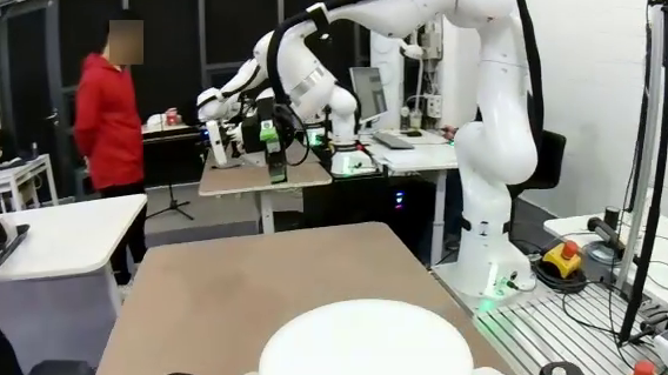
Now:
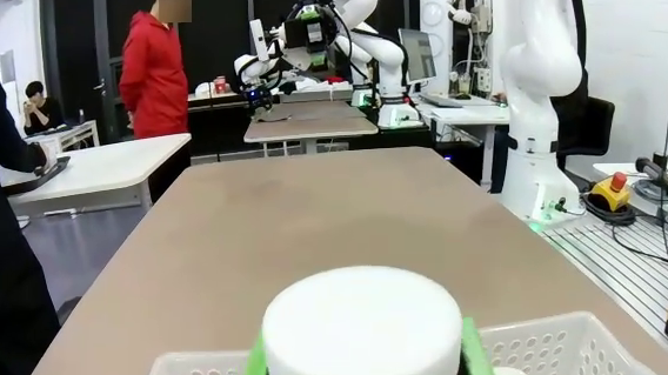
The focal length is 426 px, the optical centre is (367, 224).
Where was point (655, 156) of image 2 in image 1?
[607, 213]
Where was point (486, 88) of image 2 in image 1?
[436, 114]
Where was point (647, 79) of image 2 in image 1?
[598, 109]
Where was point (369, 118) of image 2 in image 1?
[323, 163]
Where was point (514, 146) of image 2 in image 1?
[468, 227]
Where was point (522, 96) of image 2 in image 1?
[476, 178]
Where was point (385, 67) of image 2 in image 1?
[338, 115]
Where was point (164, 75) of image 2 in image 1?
[117, 119]
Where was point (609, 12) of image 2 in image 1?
[561, 42]
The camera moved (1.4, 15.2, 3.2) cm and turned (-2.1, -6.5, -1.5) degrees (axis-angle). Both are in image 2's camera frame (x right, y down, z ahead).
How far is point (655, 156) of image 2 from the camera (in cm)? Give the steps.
In image 1: (607, 213)
Lens distortion: too large to triangulate
Estimated depth ≈ 111.6 cm
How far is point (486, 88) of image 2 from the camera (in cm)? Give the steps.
In image 1: (436, 114)
Lens distortion: too large to triangulate
Estimated depth ≈ 487.2 cm
